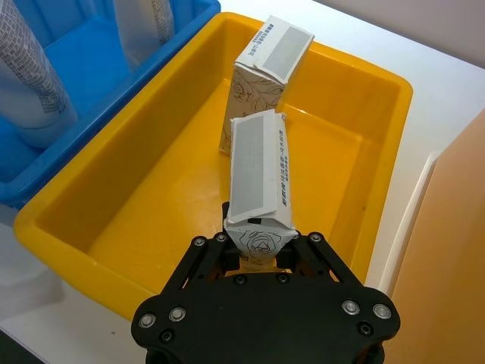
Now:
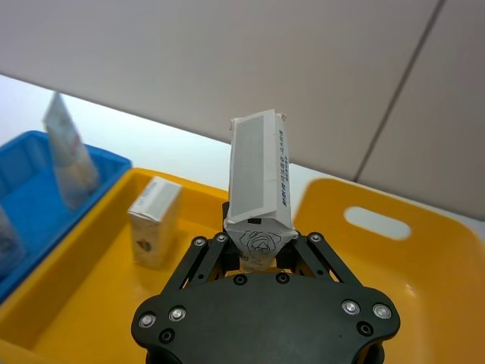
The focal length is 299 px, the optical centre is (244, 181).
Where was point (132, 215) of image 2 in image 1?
[240, 70]
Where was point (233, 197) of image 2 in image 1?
moved
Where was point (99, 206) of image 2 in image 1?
[178, 59]
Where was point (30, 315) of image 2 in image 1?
[87, 202]
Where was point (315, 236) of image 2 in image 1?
on the gripper
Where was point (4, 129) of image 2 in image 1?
out of view
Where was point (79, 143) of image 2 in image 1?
out of view
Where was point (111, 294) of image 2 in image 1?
[188, 189]
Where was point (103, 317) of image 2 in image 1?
[179, 217]
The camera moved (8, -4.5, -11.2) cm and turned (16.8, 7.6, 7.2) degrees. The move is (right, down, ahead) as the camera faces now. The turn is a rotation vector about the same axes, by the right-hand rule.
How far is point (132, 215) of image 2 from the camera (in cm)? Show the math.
Same point in image 1: (240, 70)
Lens distortion: small
Corrected for the turn = (240, 70) rotated by (-16.8, -7.6, -7.2) degrees = (193, 165)
Disparity in x = 193 − 132 = 61 px
Pixels from centre = 193 − 244 = -51 px
Depth = (focal length × move right − pixels from centre × move ahead) ÷ disparity = (299 × 8 − (-51) × (-11.2)) ÷ 61 = (2392 − 571.2) ÷ 61 = 1820.8 ÷ 61 = 29.8 cm
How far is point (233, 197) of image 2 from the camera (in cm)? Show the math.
Same point in image 1: it moved, so can't triangulate
Estimated depth ≈ 13.7 cm
